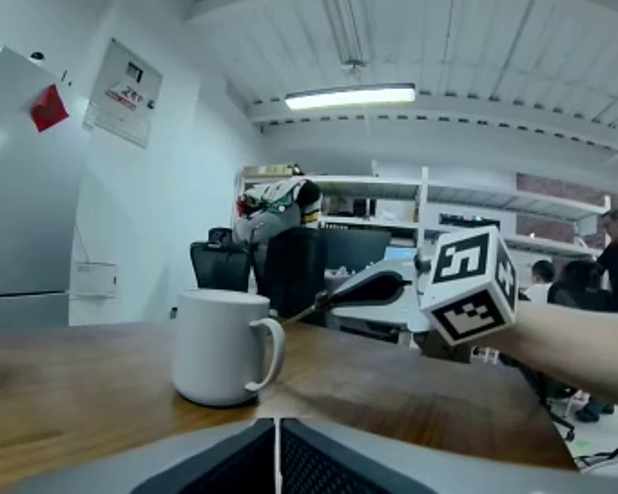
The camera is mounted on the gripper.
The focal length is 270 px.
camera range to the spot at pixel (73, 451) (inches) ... 4
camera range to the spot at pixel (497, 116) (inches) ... 97
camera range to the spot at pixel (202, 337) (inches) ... 8
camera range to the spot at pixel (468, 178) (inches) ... 107
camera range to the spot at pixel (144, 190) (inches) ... 64
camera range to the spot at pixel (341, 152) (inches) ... 132
